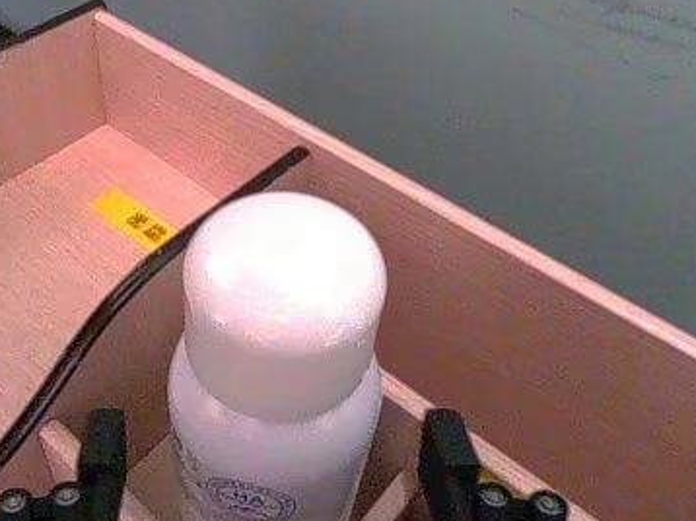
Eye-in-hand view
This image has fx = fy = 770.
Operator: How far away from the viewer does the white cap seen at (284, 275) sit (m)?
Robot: 0.127 metres.
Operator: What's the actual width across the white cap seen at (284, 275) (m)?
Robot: 0.032 metres.
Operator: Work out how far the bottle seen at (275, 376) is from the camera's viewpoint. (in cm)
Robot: 12.7 centimetres.
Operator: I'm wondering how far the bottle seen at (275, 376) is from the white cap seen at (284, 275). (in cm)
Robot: 1.7 centimetres.
